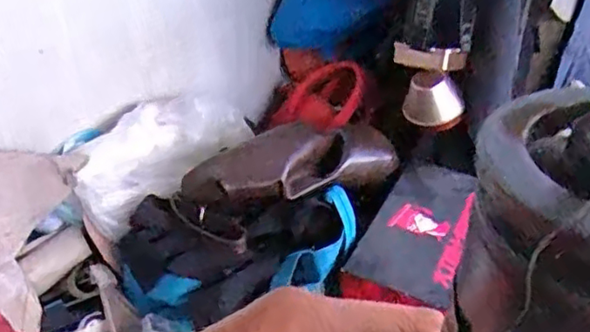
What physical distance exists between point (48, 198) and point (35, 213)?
0.73 inches

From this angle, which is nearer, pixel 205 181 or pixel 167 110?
pixel 205 181

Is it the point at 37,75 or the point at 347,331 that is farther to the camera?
the point at 37,75

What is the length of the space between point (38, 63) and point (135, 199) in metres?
0.171

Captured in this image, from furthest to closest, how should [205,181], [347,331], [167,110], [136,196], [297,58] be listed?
[297,58], [167,110], [136,196], [205,181], [347,331]

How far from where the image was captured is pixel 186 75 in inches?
31.92

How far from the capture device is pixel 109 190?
655 millimetres

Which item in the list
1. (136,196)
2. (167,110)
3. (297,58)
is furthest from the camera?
(297,58)

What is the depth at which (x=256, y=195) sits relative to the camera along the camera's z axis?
61.0 centimetres

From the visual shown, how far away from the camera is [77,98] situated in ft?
2.296

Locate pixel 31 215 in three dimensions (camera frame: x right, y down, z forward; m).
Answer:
(-0.251, 0.047, 0.597)

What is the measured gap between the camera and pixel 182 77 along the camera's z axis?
2.645ft

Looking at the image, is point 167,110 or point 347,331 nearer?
point 347,331

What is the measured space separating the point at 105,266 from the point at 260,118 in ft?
1.148

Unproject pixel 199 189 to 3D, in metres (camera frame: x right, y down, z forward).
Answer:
(-0.093, 0.023, 0.605)

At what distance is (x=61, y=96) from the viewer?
682 mm

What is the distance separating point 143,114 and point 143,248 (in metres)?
0.164

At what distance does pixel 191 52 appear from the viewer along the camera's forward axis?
81.0cm

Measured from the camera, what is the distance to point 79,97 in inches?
27.67

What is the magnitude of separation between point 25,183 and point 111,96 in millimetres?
182

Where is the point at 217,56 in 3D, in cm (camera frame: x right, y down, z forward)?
(-10.4, -14.7, 83.9)

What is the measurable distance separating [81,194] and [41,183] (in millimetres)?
46

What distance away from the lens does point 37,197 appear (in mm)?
597
